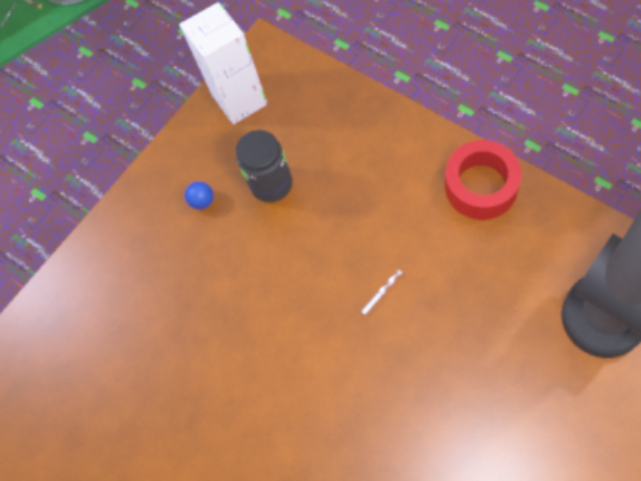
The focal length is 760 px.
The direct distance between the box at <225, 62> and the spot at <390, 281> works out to 41.1 centimetres.
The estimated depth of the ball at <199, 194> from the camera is 120.6 centimetres.
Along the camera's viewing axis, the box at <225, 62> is 116.3 centimetres out.
